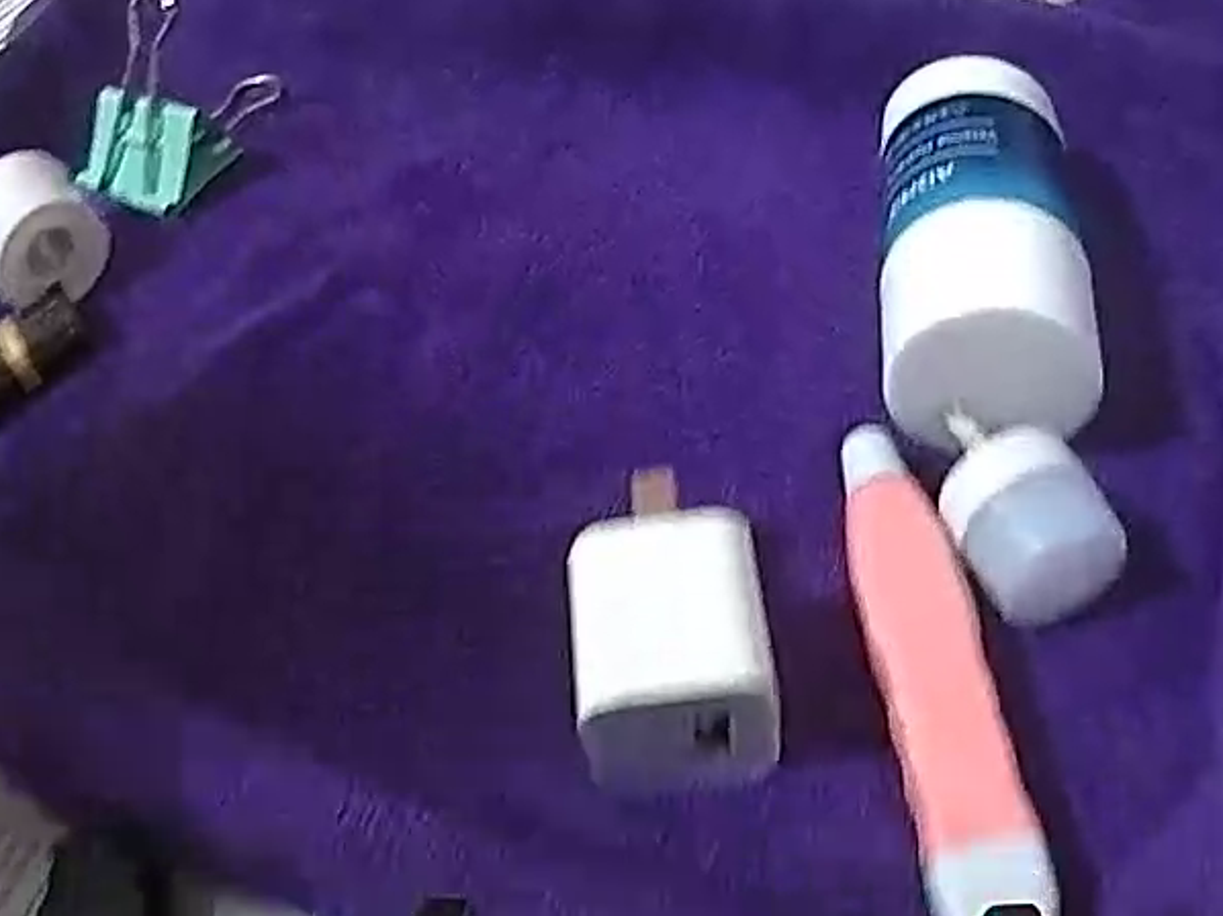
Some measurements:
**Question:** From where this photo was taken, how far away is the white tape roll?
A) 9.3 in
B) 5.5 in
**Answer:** A) 9.3 in

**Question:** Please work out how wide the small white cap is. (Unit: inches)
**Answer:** 0.9 in

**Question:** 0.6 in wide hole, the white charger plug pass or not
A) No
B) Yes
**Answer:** A) No

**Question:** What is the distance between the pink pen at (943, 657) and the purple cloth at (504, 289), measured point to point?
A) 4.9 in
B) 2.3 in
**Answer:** A) 4.9 in

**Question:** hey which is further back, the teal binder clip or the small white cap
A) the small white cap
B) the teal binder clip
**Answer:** B) the teal binder clip

